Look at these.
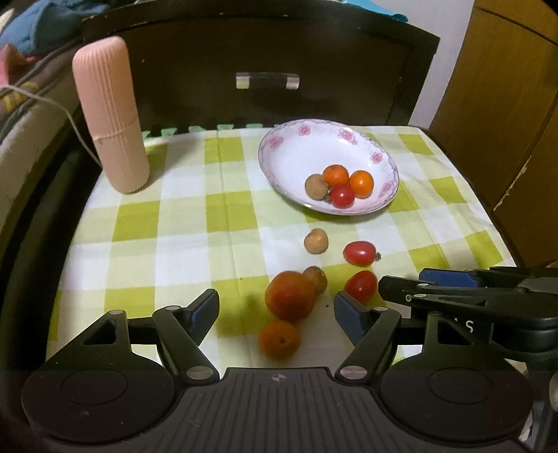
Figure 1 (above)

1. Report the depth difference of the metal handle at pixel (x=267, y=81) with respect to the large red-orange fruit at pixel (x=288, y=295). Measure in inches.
4.7 inches.
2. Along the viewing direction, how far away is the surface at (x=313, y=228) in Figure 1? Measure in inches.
11.4 inches.
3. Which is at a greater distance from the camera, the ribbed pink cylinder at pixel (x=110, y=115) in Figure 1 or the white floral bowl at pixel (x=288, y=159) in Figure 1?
The white floral bowl.
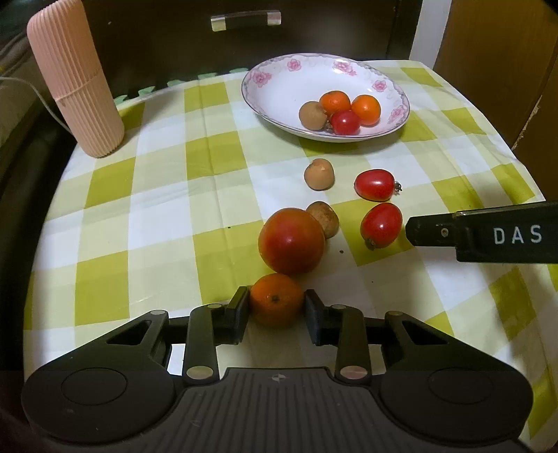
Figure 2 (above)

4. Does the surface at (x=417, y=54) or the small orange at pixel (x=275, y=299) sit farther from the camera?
The surface at (x=417, y=54).
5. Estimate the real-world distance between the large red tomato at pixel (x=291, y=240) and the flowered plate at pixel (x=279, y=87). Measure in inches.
8.6 inches.
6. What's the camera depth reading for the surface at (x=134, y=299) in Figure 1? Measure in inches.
8.5 inches.
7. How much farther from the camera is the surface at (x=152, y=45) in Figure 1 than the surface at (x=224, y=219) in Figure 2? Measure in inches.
2.1 inches.
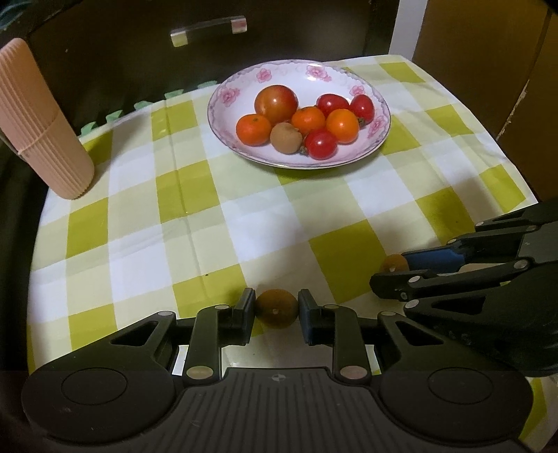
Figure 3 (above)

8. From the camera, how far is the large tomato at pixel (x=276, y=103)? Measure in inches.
8.7 inches.
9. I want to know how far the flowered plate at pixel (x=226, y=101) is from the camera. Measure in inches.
9.8 inches.
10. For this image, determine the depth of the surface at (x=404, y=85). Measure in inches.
11.5 inches.
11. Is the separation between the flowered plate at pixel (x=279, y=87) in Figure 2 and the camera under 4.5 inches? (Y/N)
N.
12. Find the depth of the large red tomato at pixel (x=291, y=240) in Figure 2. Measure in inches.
5.9 inches.
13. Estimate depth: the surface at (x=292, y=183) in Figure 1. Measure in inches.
12.4 inches.
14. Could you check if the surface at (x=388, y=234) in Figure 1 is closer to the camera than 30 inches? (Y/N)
Y.
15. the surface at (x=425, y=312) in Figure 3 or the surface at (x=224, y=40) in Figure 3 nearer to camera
The surface at (x=425, y=312) in Figure 3.
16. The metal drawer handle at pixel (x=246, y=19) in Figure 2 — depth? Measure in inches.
9.5 inches.
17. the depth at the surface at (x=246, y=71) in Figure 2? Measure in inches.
12.4 inches.
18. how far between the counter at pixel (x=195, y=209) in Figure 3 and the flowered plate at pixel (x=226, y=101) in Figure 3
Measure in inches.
5.0 inches.
